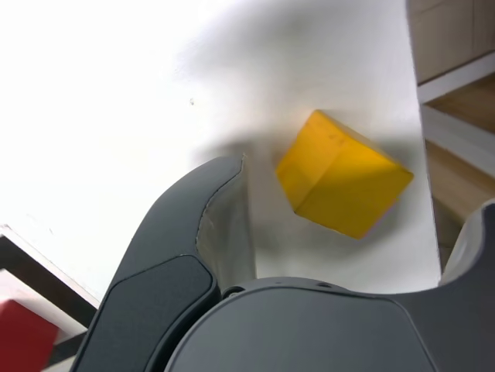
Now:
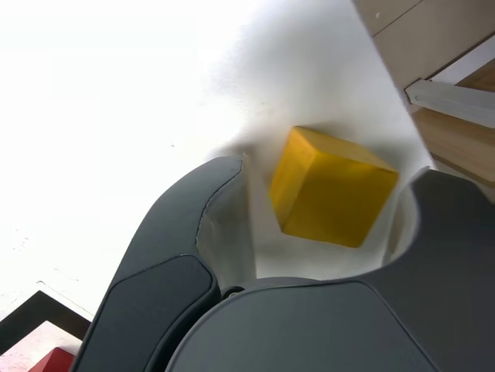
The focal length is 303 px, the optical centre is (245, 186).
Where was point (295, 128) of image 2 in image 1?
[317, 112]
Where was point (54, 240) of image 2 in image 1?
[32, 183]
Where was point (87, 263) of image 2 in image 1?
[65, 214]
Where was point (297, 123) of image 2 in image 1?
[316, 107]
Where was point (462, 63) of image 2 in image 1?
[435, 84]
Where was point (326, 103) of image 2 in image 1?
[350, 92]
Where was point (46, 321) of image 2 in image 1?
[5, 270]
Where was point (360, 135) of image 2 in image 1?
[372, 130]
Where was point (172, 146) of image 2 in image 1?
[188, 104]
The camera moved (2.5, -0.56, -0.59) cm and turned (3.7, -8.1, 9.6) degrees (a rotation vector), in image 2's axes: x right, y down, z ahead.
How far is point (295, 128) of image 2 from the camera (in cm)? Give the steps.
In image 1: (317, 112)
Lens distortion: small
Without the rotation = (317, 112) rotated by (-3.7, 8.1, -9.6) degrees = (350, 115)
Shift in x = 350 - 295 = 55 px
Pixels from centre = 350 - 245 = 105 px
Depth = (focal length * move right - pixels from centre * move ahead) / shift = (303 * 2.5 - 105 * (-0.59)) / 55 = (757.5 - (-61.95)) / 55 = 819.45 / 55 = 14.9 cm
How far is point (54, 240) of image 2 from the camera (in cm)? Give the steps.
In image 1: (32, 183)
Lens distortion: small
Without the rotation = (32, 183) rotated by (-3.7, 8.1, -9.6) degrees = (93, 231)
Shift in x = 93 - 54 = 39 px
Pixels from centre = 93 - 245 = -152 px
Depth = (focal length * move right - pixels from centre * move ahead) / shift = (303 * 2.5 - (-152) * (-0.59)) / 39 = (757.5 - 89.68) / 39 = 667.82 / 39 = 17.1 cm
